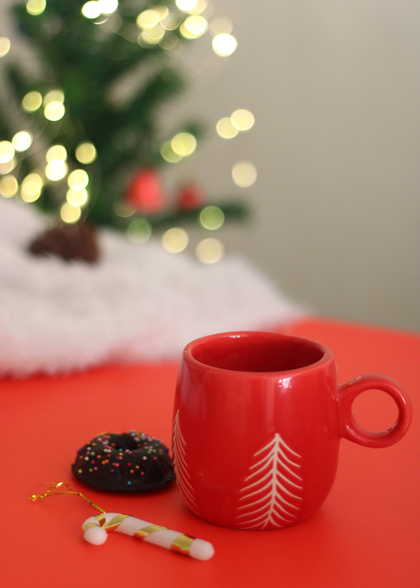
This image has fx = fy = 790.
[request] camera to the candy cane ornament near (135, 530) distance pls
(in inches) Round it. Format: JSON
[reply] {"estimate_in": 16}
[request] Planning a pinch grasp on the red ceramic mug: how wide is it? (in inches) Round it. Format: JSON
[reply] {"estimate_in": 5}
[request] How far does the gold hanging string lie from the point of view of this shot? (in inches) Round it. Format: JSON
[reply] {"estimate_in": 17}
